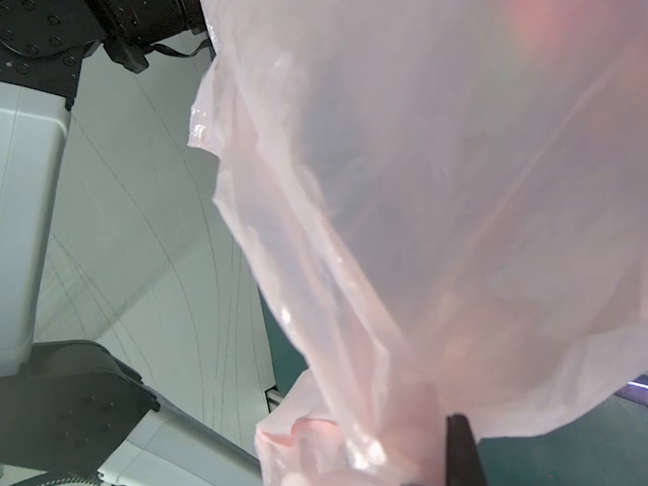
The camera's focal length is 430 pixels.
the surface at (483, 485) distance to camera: 7.2 cm
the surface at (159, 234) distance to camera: 72.9 cm
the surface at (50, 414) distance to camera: 35.9 cm
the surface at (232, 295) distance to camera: 77.8 cm
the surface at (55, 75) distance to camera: 33.9 cm
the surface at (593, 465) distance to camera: 31.6 cm
